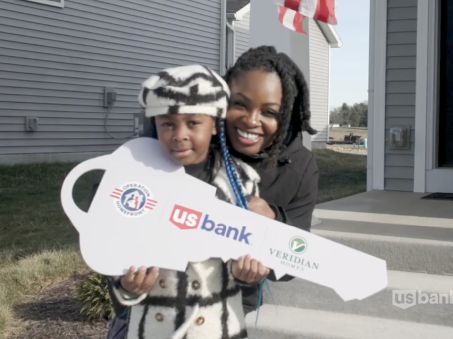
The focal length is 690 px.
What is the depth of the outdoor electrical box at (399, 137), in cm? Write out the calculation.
Endpoints: (399, 125), (399, 149)
Real span: about 21.0 cm
Apparent span = 149 - 125 = 24 px
Distance from the camera = focal length * real span / apparent span = 690 * 21.0 / 24 = 603.8 cm
